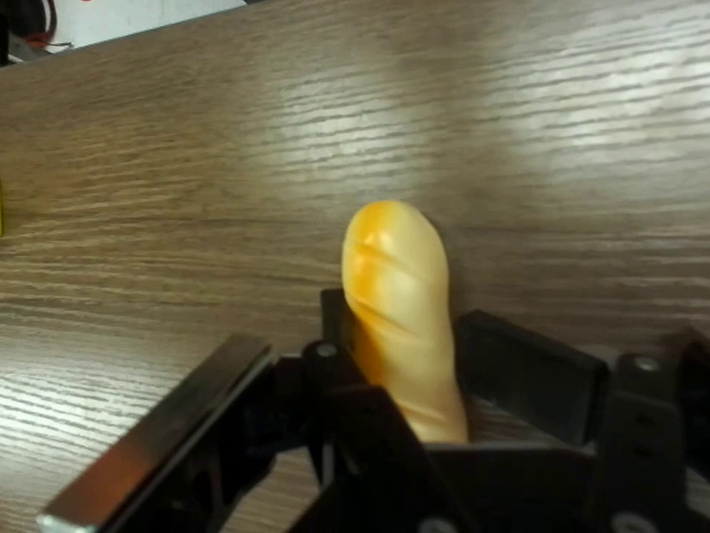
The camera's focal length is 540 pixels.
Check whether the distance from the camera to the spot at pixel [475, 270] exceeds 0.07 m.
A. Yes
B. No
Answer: A.
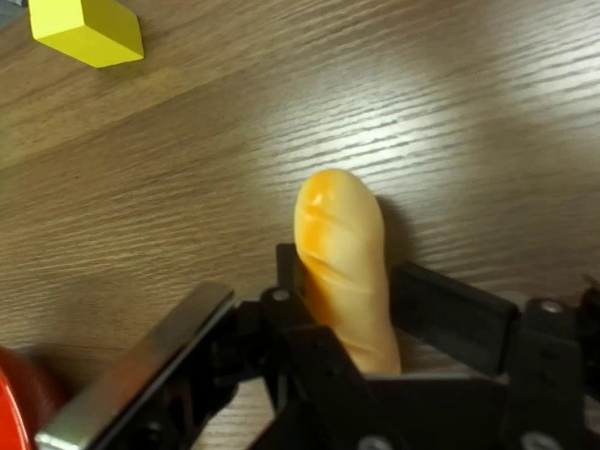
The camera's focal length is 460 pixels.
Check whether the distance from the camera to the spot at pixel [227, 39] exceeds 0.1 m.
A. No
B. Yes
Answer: B.
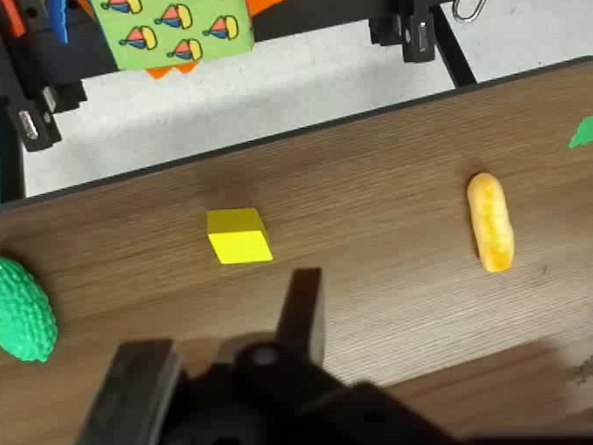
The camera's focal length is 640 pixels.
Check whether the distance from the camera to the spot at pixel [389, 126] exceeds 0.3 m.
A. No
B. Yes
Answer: B.
